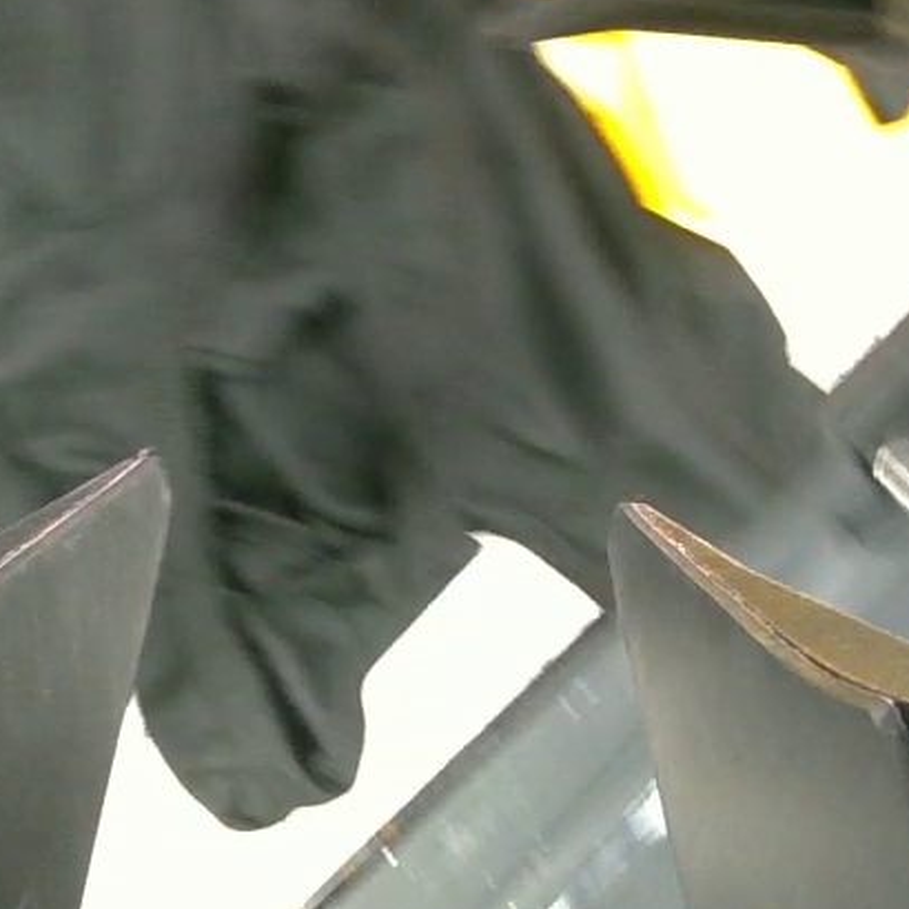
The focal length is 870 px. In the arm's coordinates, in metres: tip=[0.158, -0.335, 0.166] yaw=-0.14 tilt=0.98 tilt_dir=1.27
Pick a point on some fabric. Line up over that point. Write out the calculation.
Fabric: pixel (269, 227)
Spot straight below the gripper: (303, 509)
Gap right in the image ~ -0.013 m
Gap up in the image ~ 0.079 m
Image right, in the arm's axes = (cos(yaw), sin(yaw)) = (cos(-0.14), sin(-0.14)) = (0.990, -0.140)
Image up, in the arm's axes = (-sin(yaw), cos(yaw)) = (0.140, 0.990)
Move = gap right * image right + gap up * image up = -0.013 * (0.990, -0.140) + 0.079 * (0.140, 0.990) = (-0.002, 0.080) m
New position = tip + move = (0.158, -0.335) + (-0.002, 0.080) = (0.156, -0.255) m
Length of the move = sqrt((-0.002)**2 + 0.080**2) = 0.080 m
Lined up already (within 0.02 m)? 0.080 >= 0.02, so no
